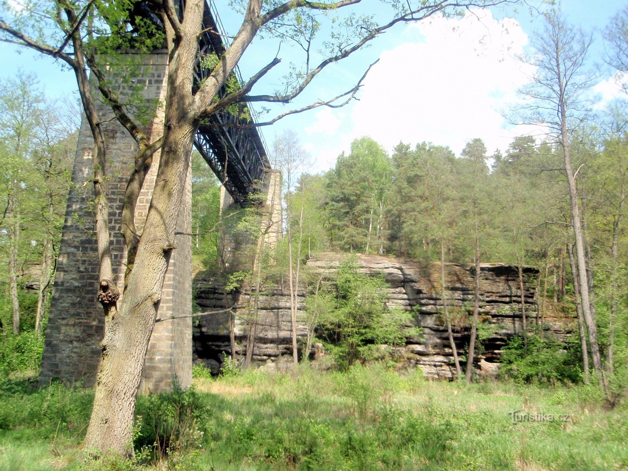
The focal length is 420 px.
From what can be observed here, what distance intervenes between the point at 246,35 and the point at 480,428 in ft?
24.5

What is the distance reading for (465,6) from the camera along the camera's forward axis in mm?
6336

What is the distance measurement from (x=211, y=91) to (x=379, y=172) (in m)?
30.6

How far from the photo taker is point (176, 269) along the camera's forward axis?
9539mm

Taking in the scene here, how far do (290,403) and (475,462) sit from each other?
219 inches

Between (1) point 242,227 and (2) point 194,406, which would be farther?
(1) point 242,227

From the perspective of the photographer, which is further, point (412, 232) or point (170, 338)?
point (412, 232)

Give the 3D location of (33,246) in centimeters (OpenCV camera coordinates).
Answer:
(-1214, 45, 1831)

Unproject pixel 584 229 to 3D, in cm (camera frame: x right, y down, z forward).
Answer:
(1127, -27, 1766)

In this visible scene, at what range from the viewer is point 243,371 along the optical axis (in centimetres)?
1966

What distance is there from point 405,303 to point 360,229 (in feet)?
27.6

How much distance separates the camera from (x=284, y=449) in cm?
618

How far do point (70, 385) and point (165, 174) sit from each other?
5994 mm

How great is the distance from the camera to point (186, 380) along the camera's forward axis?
10.0 meters

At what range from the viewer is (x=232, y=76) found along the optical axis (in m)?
7.00

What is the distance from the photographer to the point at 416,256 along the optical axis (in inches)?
1040

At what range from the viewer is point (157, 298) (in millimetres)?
4867

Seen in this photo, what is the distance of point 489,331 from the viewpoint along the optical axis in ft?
69.6

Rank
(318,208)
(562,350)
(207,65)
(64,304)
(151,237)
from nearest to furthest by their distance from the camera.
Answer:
(151,237), (207,65), (64,304), (562,350), (318,208)

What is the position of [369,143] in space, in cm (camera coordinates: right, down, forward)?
(489, -815, 3762)

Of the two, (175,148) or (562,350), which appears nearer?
(175,148)

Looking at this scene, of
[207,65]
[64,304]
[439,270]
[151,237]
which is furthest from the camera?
[439,270]

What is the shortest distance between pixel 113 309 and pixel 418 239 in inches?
774
